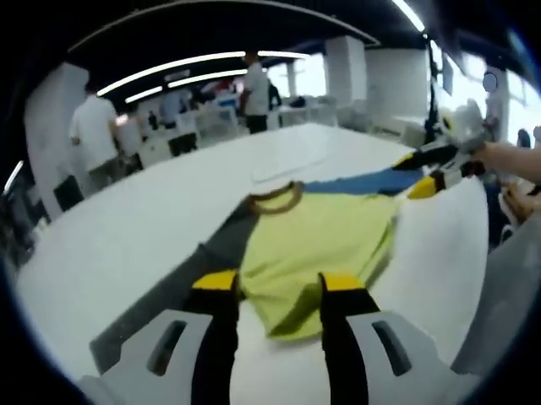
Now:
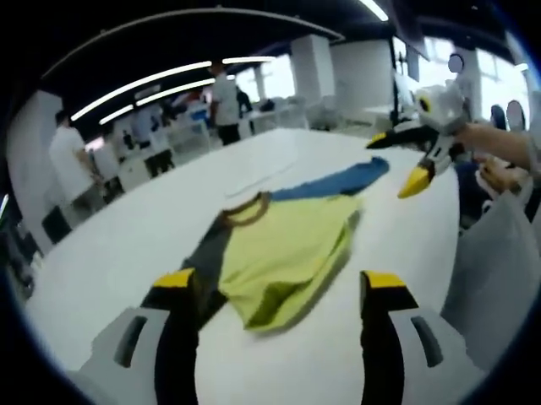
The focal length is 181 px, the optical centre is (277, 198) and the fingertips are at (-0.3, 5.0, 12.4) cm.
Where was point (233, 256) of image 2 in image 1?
[259, 245]
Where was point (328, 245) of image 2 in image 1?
[369, 245]
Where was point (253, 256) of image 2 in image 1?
[283, 248]
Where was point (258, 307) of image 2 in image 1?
[290, 311]
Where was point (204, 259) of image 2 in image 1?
[224, 245]
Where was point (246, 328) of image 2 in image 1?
[269, 335]
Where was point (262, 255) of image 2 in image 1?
[293, 248]
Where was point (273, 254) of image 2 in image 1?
[306, 249]
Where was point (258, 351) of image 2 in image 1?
[279, 363]
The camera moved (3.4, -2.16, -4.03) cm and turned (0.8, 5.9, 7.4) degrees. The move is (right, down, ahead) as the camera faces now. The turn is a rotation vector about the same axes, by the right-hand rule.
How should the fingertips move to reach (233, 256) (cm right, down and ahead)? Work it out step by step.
In image 1: (259, 245)
Lens distortion: too large to triangulate
Depth by eye ≈ 31.8 cm
Right of the camera ≈ -8.2 cm
Down from the camera ≈ 10.8 cm
Offset = (right, down, depth) - fingertips = (-8.2, 10.8, 31.8) - (-0.3, 5.0, 12.4) = (-7.9, 5.8, 19.4) cm
Between the fingers? no
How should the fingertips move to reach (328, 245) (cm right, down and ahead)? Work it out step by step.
In image 1: (369, 245)
Lens distortion: too large to triangulate
Depth by eye ≈ 27.9 cm
Right of the camera ≈ 8.3 cm
Down from the camera ≈ 7.6 cm
Offset = (right, down, depth) - fingertips = (8.3, 7.6, 27.9) - (-0.3, 5.0, 12.4) = (8.6, 2.6, 15.5) cm
Between the fingers? no
